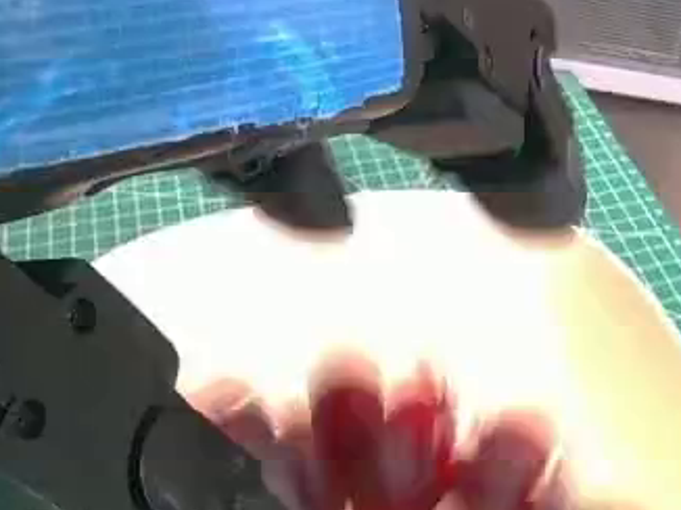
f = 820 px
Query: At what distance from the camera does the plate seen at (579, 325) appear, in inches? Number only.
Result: 12.0
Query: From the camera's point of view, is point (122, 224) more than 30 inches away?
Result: nope
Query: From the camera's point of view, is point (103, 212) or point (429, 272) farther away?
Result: point (103, 212)
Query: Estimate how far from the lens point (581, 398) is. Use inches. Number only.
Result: 11.6
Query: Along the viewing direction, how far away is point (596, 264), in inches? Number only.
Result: 12.1
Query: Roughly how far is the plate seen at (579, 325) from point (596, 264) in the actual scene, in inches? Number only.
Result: 1.0
